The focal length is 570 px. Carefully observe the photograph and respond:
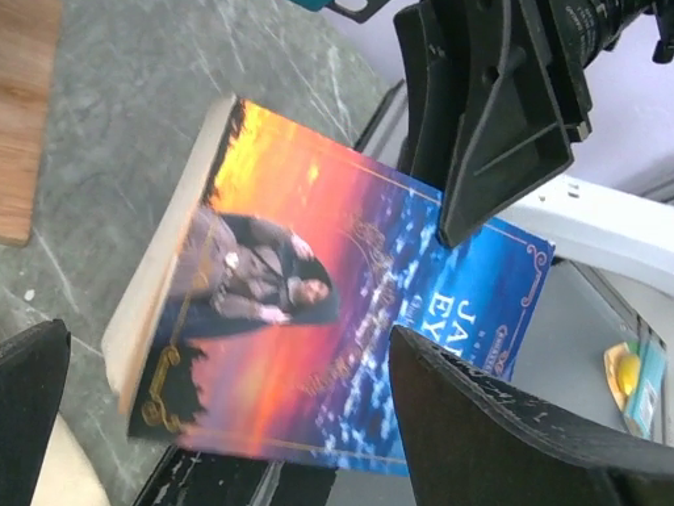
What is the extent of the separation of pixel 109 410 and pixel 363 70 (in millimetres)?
518

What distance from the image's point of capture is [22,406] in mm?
110

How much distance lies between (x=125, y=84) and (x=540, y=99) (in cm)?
32.9

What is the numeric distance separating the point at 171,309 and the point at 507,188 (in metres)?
0.178

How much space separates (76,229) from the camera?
379 millimetres

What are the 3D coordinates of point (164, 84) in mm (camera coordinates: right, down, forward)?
(-152, -149, 488)

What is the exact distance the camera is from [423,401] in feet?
0.398

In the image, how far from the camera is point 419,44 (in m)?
0.308

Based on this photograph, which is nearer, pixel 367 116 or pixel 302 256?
pixel 302 256

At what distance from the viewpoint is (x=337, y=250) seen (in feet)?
0.846

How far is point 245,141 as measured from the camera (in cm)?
22.5

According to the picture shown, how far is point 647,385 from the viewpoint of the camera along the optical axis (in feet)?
2.659

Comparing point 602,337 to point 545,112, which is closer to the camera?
point 545,112

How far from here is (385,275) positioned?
274 mm

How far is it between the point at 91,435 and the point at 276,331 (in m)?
0.170

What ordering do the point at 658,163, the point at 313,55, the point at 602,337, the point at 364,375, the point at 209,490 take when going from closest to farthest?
1. the point at 364,375
2. the point at 209,490
3. the point at 313,55
4. the point at 658,163
5. the point at 602,337

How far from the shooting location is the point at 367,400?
281mm

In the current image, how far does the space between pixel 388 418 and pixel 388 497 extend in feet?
0.682

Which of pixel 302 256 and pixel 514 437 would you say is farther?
pixel 302 256

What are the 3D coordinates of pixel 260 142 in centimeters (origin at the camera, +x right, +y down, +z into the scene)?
(-3.1, -4.5, 22.9)

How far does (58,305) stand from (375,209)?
0.223m

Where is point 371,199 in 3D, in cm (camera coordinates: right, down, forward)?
(1.5, -2.4, 26.2)

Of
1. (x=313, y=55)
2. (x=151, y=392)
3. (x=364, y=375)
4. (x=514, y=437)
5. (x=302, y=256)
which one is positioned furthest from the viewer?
(x=313, y=55)
